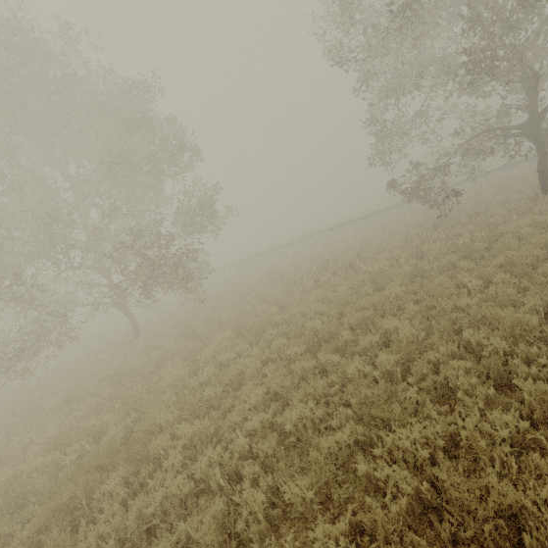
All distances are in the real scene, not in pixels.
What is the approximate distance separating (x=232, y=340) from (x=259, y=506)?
244 inches

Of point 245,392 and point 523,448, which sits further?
point 245,392

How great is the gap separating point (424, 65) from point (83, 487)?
19811mm

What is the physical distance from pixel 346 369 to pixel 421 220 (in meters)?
16.6

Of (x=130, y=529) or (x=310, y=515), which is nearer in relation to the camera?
(x=310, y=515)

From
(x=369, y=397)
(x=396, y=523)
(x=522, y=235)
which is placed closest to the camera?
(x=396, y=523)

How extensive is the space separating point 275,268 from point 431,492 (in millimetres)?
20551

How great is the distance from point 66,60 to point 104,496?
1975 centimetres

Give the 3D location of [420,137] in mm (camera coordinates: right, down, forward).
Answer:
(7814, -7283, 16081)

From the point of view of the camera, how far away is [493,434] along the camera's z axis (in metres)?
3.83

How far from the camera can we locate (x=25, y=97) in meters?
15.1

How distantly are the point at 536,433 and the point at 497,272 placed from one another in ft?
17.2

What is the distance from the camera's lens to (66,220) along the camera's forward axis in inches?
554

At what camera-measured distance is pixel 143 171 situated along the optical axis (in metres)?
16.5

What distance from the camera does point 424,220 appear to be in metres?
19.2

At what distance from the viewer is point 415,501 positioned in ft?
12.4

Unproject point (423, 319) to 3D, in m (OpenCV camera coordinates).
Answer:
(3.71, 1.10, 7.69)

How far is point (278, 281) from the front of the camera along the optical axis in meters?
17.7

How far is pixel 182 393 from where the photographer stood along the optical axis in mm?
8244

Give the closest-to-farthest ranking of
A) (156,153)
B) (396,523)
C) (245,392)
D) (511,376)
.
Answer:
1. (396,523)
2. (511,376)
3. (245,392)
4. (156,153)

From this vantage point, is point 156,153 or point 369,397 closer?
point 369,397

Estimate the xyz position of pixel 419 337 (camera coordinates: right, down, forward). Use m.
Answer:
(3.12, 1.35, 6.68)

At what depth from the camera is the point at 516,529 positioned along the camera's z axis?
326 cm
